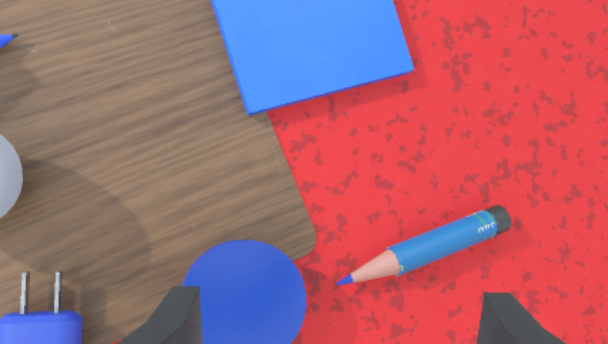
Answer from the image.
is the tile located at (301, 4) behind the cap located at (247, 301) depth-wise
yes
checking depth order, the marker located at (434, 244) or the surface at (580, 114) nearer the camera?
It looks like the marker located at (434, 244) is nearer.
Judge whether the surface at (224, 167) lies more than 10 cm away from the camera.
yes
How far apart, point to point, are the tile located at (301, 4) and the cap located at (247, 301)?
They're about 14.9 cm apart.
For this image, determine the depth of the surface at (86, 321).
Somewhere near 23.0 cm.
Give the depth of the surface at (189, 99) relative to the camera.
25.3 cm.
